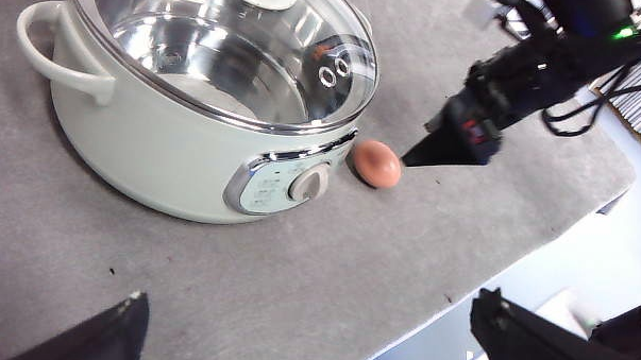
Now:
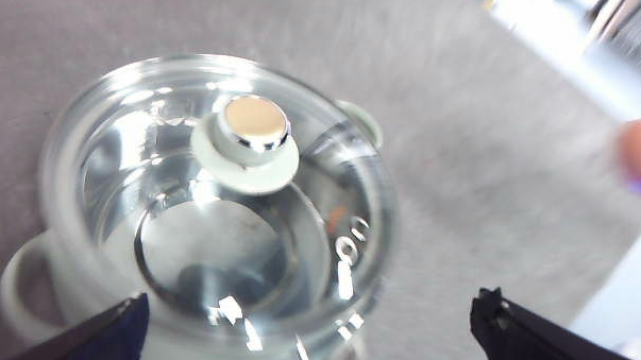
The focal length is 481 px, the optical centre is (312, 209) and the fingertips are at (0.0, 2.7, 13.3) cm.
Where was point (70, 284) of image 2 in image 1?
[80, 46]
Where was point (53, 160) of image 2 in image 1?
out of view
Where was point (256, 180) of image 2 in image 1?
out of view
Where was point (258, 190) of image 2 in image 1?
[258, 5]
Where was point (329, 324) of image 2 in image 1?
[302, 138]
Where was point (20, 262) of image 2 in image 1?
[36, 15]
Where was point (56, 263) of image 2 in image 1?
[68, 29]
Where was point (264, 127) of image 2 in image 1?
out of view
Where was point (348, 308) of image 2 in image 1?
[322, 131]
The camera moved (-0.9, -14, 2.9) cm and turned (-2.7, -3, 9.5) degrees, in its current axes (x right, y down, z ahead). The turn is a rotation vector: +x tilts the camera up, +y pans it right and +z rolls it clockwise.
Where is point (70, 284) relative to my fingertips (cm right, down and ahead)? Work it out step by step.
Match in image 1: (80, 46)
Lens distortion: small
Without the rotation = (80, 46) rotated by (2.7, 3, -9.5) degrees = (82, 63)
Parallax in y = 63 − 284 = -221 px
Pixels from centre = 63 − 209 = -146 px
Depth = (focal length × move down − pixels from centre × move ahead) / parallax = (481 × (-14) − (-146) × 2.9) / (-221) = (-6734 − (-423.4)) / (-221) = -6310.6 / (-221) = 28.6 cm
Right of the camera = (x − centre x) × depth / focal length = (70 − 312) × 28.6 / 481 = -14.4 cm
Down from the camera = (y − centre y) × depth / focal length = (284 − 209) × 28.6 / 481 = 4.5 cm
Offset = (right, down, depth) − fingertips = (-14.4, 4.5, 28.6) − (0.0, 2.7, 13.3) = (-14.4, 1.8, 15.3) cm
Between the fingers? no
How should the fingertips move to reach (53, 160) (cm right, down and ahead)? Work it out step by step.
Match in image 1: out of view, so can't triangulate
Depth ≈ 30.9 cm
Right of the camera = (x − centre x) × depth / focal length = (53 − 312) × 30.9 / 481 = -16.6 cm
Down from the camera = (y − centre y) × depth / focal length = (160 − 209) × 30.9 / 481 = -3.1 cm
Offset = (right, down, depth) − fingertips = (-16.6, -3.1, 30.9) − (0.0, 2.7, 13.3) = (-16.6, -5.8, 17.6) cm
Between the fingers? no
